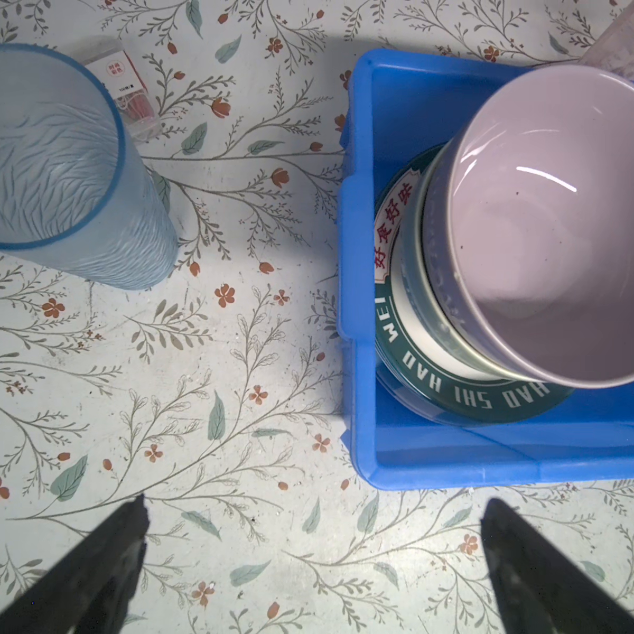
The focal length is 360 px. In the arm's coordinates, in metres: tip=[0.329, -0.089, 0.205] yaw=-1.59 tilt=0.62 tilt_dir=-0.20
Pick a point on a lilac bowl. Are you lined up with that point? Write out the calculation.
Lilac bowl: at (572, 236)
Going straight down, the gripper lands at: (276, 422)
Error right in the picture ≈ 0.185 m
Error up in the picture ≈ 0.116 m
Picture right, in the arm's axes = (cos(yaw), sin(yaw)) = (cos(-1.59), sin(-1.59)) = (-0.019, -1.000)
Picture up, in the arm's axes = (-sin(yaw), cos(yaw)) = (1.000, -0.019)
Move = error right · picture right + error up · picture up = 0.185 · (-0.019, -1.000) + 0.116 · (1.000, -0.019) = (0.112, -0.187) m
Goal = tip + move = (0.329, -0.089) + (0.112, -0.187) = (0.441, -0.276) m
Distance to move = √(0.112² + (-0.187)²) = 0.218 m
Lined up (within 0.02 m)? 0.218 ≥ 0.02, so no
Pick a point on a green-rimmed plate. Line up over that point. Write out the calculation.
Green-rimmed plate: at (461, 392)
Going straight down, the gripper lands at: (276, 422)
Error right in the picture ≈ 0.132 m
Error up in the picture ≈ 0.023 m
Picture right, in the arm's axes = (cos(yaw), sin(yaw)) = (cos(-1.59), sin(-1.59)) = (-0.019, -1.000)
Picture up, in the arm's axes = (-sin(yaw), cos(yaw)) = (1.000, -0.019)
Move = error right · picture right + error up · picture up = 0.132 · (-0.019, -1.000) + 0.023 · (1.000, -0.019) = (0.020, -0.132) m
Goal = tip + move = (0.329, -0.089) + (0.020, -0.132) = (0.349, -0.221) m
Distance to move = √(0.020² + (-0.132)²) = 0.134 m
Already lined up (within 0.02 m)? 0.134 ≥ 0.02, so no
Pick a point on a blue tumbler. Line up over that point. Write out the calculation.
Blue tumbler: at (22, 149)
Going straight down, the gripper lands at: (276, 422)
Error right in the picture ≈ -0.140 m
Error up in the picture ≈ 0.148 m
Picture right, in the arm's axes = (cos(yaw), sin(yaw)) = (cos(-1.59), sin(-1.59)) = (-0.019, -1.000)
Picture up, in the arm's axes = (-sin(yaw), cos(yaw)) = (1.000, -0.019)
Move = error right · picture right + error up · picture up = -0.140 · (-0.019, -1.000) + 0.148 · (1.000, -0.019) = (0.151, 0.137) m
Goal = tip + move = (0.329, -0.089) + (0.151, 0.137) = (0.480, 0.048) m
Distance to move = √(0.151² + 0.137²) = 0.204 m
Already lined up (within 0.02 m)? 0.204 ≥ 0.02, so no
